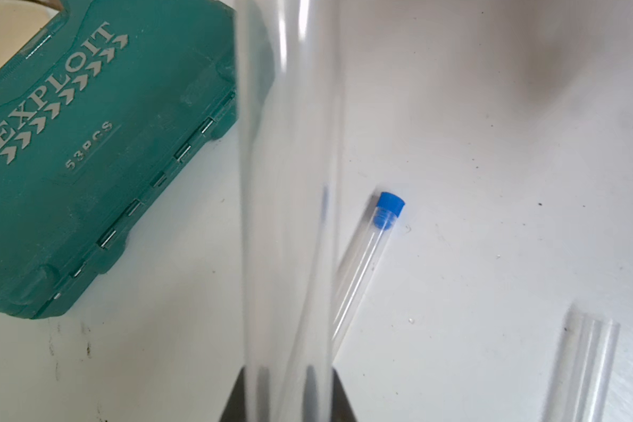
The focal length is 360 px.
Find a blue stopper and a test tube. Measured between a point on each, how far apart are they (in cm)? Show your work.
Blue stopper: pixel (391, 205), depth ≈ 22.7 cm
Test tube: pixel (366, 247), depth ≈ 23.0 cm
Gap across the image ≈ 3.0 cm
Depth gap = 23.0 − 22.7 = 0.3 cm
Straight-line distance = √(gap across the image² + depth gap²) = √(3.0² + 0.3²) = 3.0 cm
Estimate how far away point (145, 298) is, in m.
0.24
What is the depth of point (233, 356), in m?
0.22
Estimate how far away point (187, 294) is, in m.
0.24
